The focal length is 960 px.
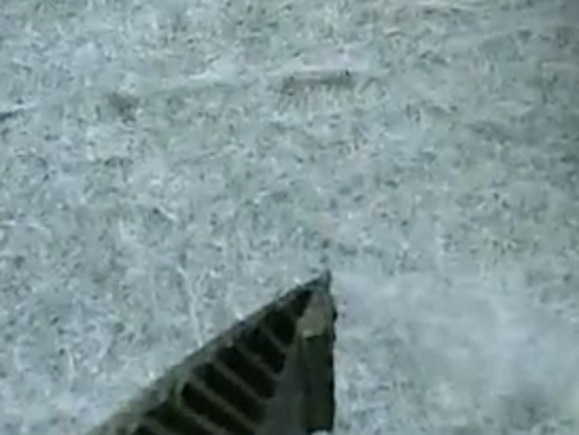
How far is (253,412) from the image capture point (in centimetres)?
10.8

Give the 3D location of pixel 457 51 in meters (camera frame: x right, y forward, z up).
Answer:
(0.033, 0.185, 0.033)

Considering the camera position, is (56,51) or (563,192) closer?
(563,192)

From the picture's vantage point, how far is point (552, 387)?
161mm

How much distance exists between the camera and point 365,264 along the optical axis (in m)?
0.175

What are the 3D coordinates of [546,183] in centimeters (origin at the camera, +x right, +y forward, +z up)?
(4.7, 17.3, 0.6)

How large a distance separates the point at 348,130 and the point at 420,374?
4.9 cm

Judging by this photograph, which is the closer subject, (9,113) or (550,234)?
(550,234)

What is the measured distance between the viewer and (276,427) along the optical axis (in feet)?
0.360

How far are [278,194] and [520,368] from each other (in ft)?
0.182

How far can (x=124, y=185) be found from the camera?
191 millimetres

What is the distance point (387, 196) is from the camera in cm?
17.9

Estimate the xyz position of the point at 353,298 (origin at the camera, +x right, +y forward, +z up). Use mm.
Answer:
(12, 174, -15)

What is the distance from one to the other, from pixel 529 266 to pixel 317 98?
0.174 feet

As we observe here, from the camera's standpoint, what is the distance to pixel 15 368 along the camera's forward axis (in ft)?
0.603

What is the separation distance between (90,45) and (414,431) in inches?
4.08

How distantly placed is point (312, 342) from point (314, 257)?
2.31 inches

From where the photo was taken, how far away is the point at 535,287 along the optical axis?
0.167 meters

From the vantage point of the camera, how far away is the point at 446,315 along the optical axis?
16.9 cm

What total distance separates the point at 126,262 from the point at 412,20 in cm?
7.3
